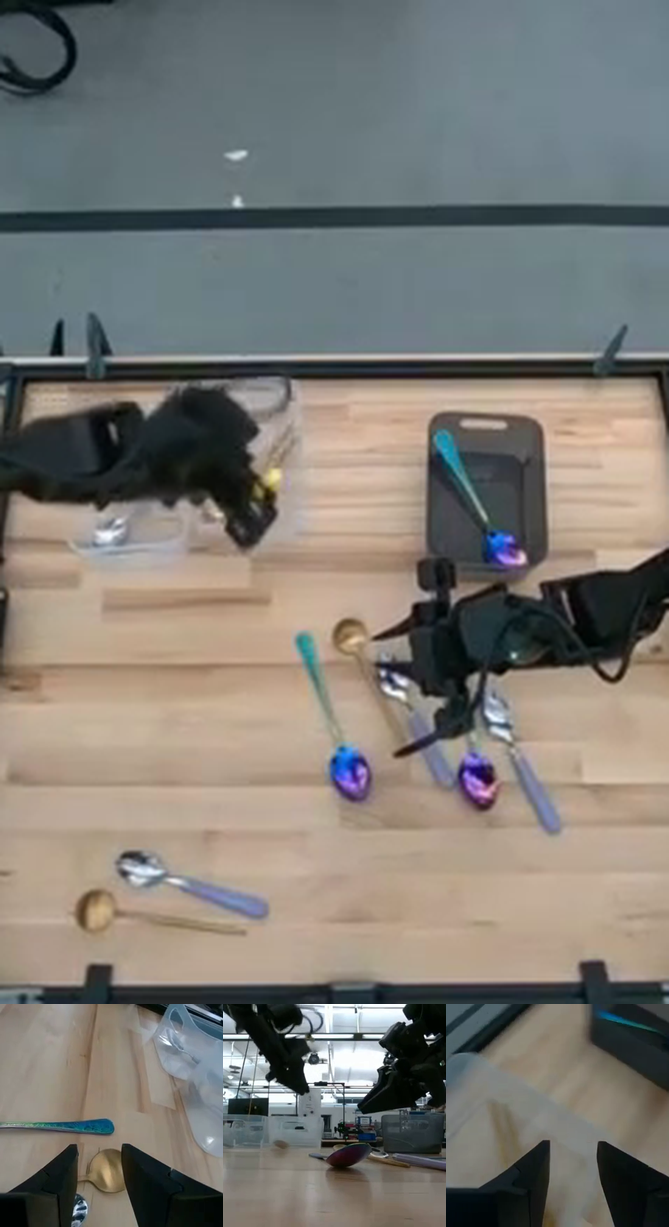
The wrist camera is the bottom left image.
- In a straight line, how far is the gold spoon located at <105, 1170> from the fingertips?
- 7.9cm
